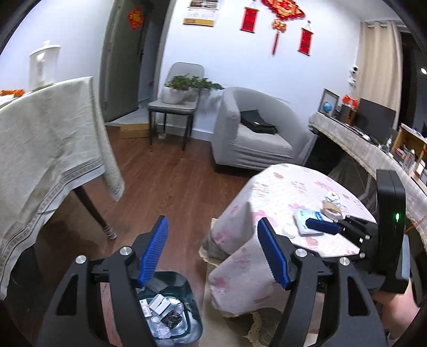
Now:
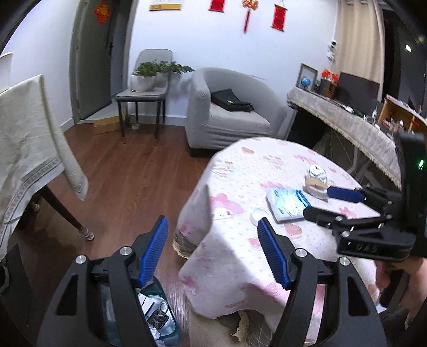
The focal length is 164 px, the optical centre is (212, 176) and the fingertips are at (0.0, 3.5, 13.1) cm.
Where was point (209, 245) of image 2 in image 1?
[250, 249]
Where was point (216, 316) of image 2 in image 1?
[242, 312]
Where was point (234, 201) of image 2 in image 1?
[271, 217]
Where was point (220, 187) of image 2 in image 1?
[259, 205]
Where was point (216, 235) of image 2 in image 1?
[257, 241]
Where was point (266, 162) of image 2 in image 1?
[292, 187]
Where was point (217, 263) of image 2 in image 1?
[254, 263]
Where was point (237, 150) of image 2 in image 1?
[270, 175]
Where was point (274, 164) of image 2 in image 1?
[298, 189]
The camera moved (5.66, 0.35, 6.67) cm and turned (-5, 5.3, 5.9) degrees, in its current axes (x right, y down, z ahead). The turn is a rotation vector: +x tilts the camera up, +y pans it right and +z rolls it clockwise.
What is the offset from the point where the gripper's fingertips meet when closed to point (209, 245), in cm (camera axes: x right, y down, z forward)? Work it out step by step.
Match in image 1: (250, 249)
Lens distortion: too large to triangulate
Depth by eye ≈ 20.8 cm
Right of the camera ≈ -0.3 cm
Down from the camera ≈ 9.3 cm
Offset = (right, down, depth) − fingertips = (-0.3, 9.3, 20.8) − (0.0, 3.5, 13.1) = (-0.3, 5.8, 7.7) cm
Between the fingers? no
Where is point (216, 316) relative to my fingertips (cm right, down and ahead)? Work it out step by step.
Match in image 1: (242, 312)
Lens distortion: noticeable, but triangulation still works here
Without the rotation = (242, 312) rotated by (5, -5.3, -5.9) degrees = (237, 285)
Disparity in y = 285 − 316 = -31 px
Pixels from centre = 285 − 176 = 109 px
Depth = (focal length × move down − pixels from centre × move ahead) / disparity = (164 × 0.35 − 109 × 6.67) / (-31) = (57.4 − 727.03) / (-31) = -669.63 / (-31) = 21.6 cm
Right of the camera ≈ 0.8 cm
Down from the camera ≈ 25.3 cm
Offset = (right, down, depth) − fingertips = (0.8, 25.3, 21.6) − (0.0, 3.5, 13.1) = (0.8, 21.8, 8.5) cm
Between the fingers? no
